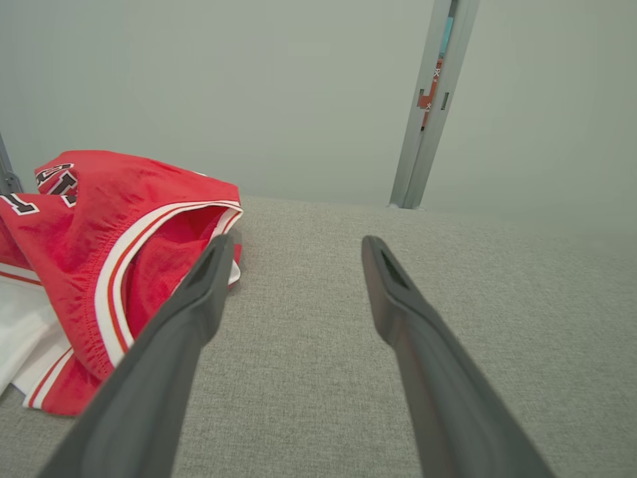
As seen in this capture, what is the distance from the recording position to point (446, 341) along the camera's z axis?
0.072 meters

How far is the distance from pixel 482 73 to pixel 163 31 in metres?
0.640

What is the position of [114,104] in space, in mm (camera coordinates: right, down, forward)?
(-458, -303, 669)

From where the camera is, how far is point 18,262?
20.8cm

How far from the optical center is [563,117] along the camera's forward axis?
0.695 m

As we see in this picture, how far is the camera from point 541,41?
2.040 ft

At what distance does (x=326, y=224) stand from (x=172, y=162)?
1.698 feet

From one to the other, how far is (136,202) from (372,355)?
0.224m

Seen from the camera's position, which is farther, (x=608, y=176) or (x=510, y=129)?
(x=608, y=176)

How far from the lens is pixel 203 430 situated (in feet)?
0.618

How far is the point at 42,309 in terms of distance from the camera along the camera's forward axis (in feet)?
0.741

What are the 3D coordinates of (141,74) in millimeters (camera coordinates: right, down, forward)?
(-377, -352, 639)

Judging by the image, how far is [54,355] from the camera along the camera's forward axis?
0.696ft

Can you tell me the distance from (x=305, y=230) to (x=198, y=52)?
0.496 meters

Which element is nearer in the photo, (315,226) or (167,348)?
(167,348)

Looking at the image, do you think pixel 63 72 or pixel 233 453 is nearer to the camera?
pixel 233 453

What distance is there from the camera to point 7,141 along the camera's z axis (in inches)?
27.74

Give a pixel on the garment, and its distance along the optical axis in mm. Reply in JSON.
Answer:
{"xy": [88, 265], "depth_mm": 206}
